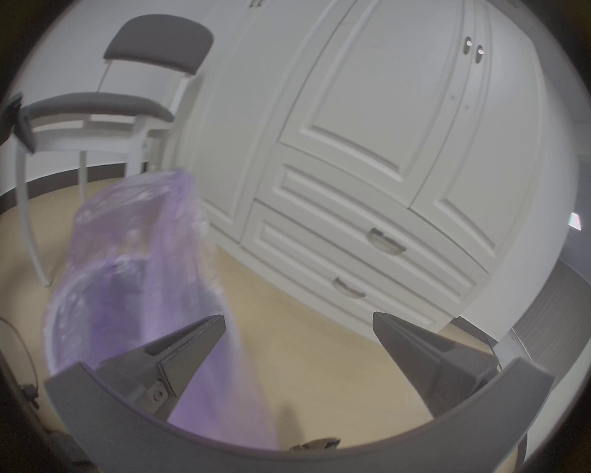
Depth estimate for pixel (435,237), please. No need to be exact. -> From where the picture was taken, pixel (435,237) is about 34 cm away.
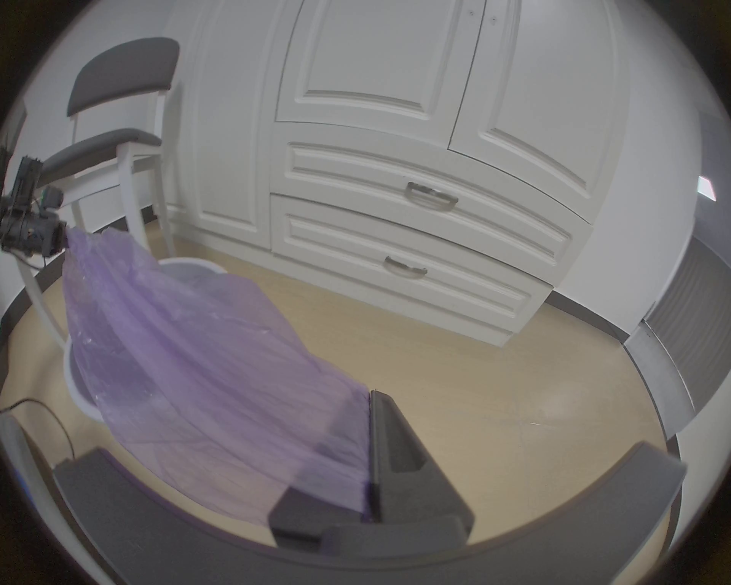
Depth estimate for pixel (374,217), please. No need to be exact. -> From where the picture was taken, pixel (374,217) is about 44 cm away.
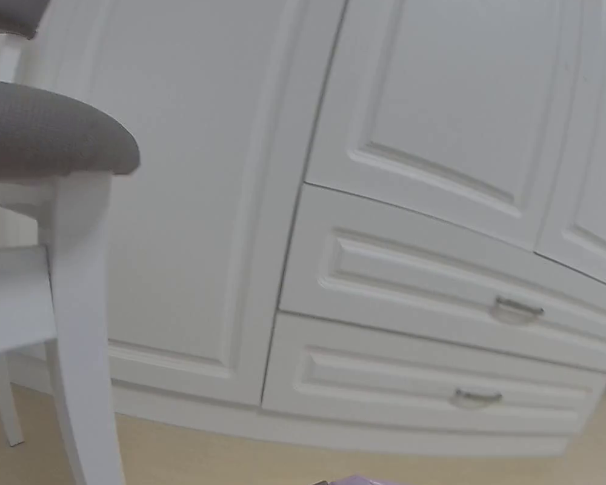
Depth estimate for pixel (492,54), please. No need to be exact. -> From where the picture was taken, pixel (492,54) is about 42 cm away.
